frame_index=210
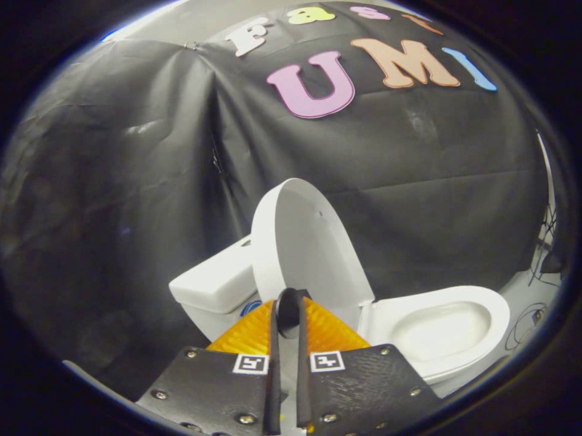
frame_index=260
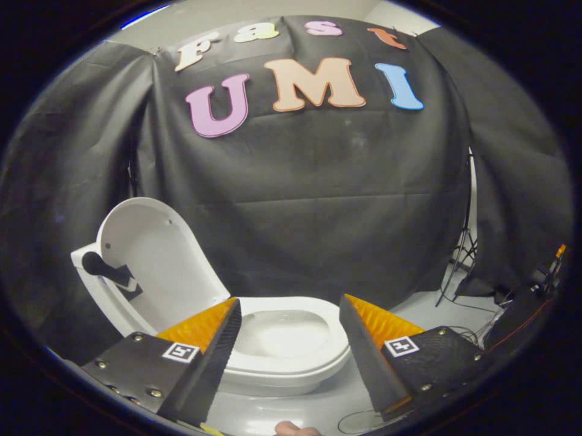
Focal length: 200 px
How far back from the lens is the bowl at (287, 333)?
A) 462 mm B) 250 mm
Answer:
A
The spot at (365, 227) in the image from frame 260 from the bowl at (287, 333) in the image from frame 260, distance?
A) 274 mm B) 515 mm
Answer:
B
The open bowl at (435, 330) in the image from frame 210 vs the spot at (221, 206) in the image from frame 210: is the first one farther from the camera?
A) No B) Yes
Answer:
A
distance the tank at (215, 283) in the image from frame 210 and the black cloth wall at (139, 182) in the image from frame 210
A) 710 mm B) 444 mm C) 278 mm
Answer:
B
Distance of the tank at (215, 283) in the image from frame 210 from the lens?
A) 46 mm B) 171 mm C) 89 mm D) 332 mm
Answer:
B
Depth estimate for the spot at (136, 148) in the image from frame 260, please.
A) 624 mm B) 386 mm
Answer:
A
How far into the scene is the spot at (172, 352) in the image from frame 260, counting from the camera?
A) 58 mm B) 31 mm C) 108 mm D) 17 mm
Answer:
A
